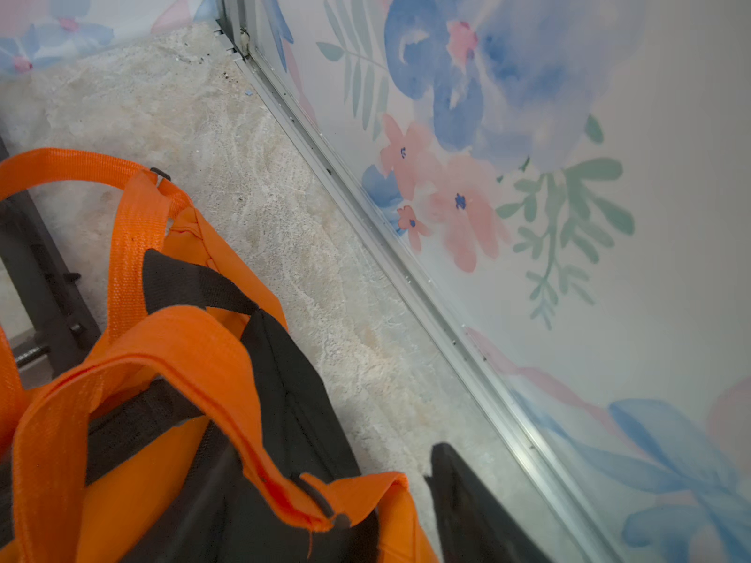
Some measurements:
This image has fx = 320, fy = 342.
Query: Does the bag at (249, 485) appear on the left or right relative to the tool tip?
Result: Should be left.
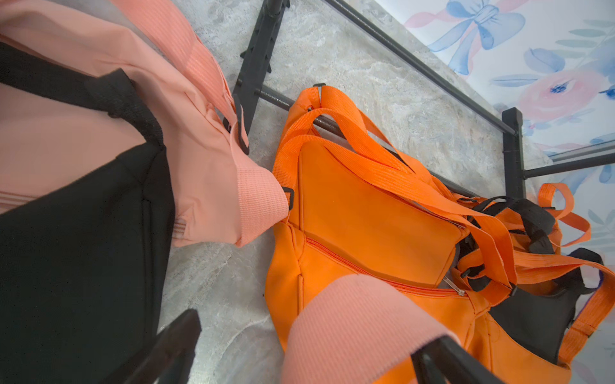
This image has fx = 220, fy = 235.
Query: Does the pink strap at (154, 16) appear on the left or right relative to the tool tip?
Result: Should be left.
